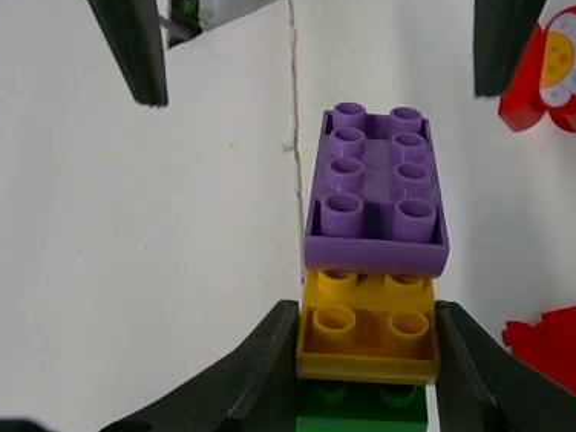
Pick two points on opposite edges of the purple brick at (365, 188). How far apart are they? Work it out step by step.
Real span ≈ 3.0 cm
Edges: (313, 184), (440, 194)
Span in pixels = √((440 - 313)² + (194 - 184)²) = 127 px
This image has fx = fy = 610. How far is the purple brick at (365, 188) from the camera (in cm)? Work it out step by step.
Distance from the camera = focal length · real span / span in pixels = 610 · 3.0 / 127 = 14.4 cm
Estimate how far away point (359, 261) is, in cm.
13.3
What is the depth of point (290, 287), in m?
0.419
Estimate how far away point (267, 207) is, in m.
0.442
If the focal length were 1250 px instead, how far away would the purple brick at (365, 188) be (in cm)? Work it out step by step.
Distance from the camera = focal length · real span / span in pixels = 1250 · 3.0 / 127 = 29.5 cm
